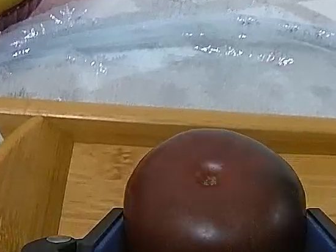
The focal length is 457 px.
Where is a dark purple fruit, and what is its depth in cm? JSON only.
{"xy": [214, 216], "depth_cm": 12.6}
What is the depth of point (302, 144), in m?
0.227
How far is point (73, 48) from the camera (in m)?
0.277
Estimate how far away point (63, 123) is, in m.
0.203
